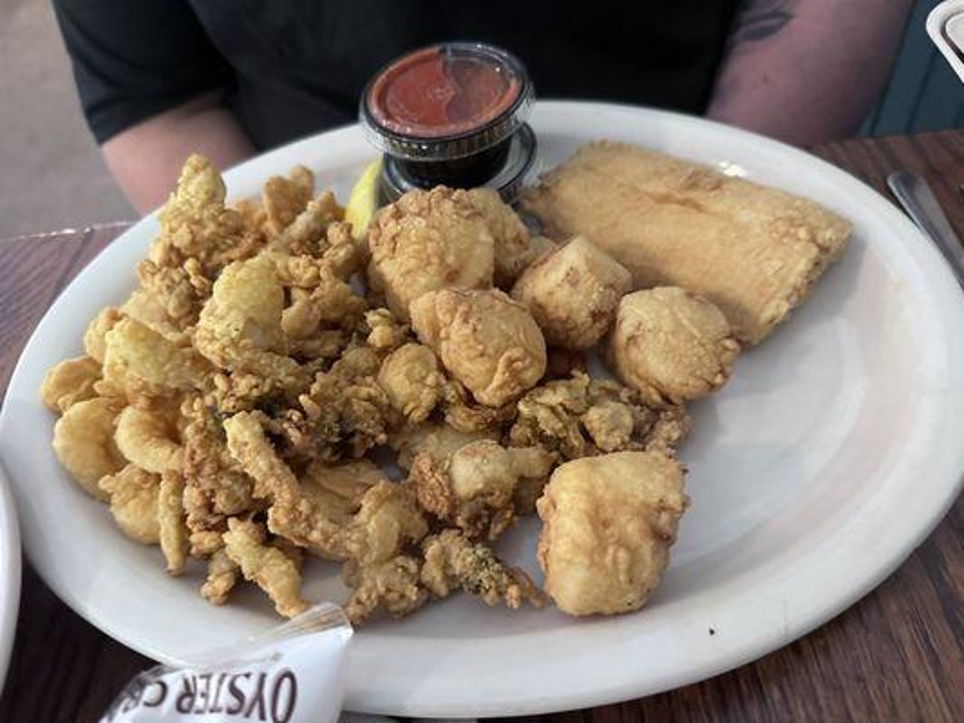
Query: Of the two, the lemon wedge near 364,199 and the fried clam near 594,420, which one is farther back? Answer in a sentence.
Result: Between the lemon wedge near 364,199 and the fried clam near 594,420, the object deeper in the scene is the lemon wedge.
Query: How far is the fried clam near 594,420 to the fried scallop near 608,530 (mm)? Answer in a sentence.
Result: A string stretched from the fried clam near 594,420 to the fried scallop near 608,530 would measure 50 millimeters.
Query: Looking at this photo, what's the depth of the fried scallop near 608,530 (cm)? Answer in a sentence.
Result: From where the picture was taken, the fried scallop near 608,530 is about 40.6 centimeters away.
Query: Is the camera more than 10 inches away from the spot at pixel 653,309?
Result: yep
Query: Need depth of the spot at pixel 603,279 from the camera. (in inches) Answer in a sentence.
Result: The range from the camera to the spot at pixel 603,279 is 18.6 inches.
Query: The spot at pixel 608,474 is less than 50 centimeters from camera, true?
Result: yep
